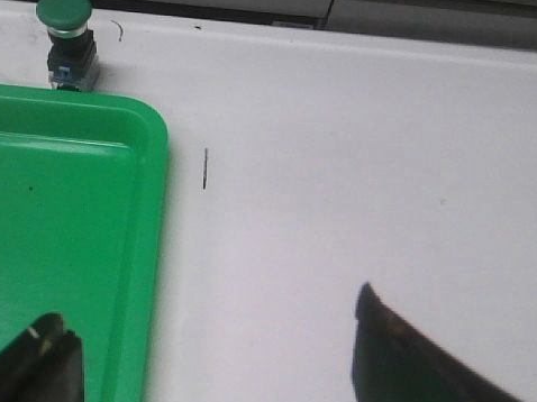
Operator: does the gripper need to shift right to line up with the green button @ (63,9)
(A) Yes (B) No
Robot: B
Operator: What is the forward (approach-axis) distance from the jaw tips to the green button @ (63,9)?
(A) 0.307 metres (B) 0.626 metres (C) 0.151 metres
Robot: A
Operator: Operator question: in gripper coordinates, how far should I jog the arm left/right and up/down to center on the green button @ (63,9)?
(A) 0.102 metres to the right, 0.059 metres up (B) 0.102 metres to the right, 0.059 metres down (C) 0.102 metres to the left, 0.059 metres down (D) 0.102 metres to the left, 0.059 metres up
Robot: D
